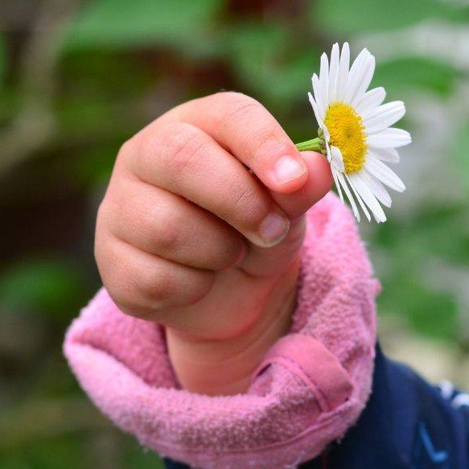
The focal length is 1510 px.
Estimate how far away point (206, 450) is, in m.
0.489
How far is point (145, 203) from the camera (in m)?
0.424
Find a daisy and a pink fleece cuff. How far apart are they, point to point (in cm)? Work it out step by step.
Daisy: pixel (356, 130), depth ≈ 38.3 cm
Pink fleece cuff: pixel (279, 387), depth ≈ 47.0 cm
Difference in the image plane ≈ 7.2 cm
Depth difference = 47.0 - 38.3 = 8.7 cm
Total distance = sqrt(difference in the image plane^2 + depth difference^2) = sqrt(7.2^2 + 8.7^2) = 11.3 cm
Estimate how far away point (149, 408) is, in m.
0.489
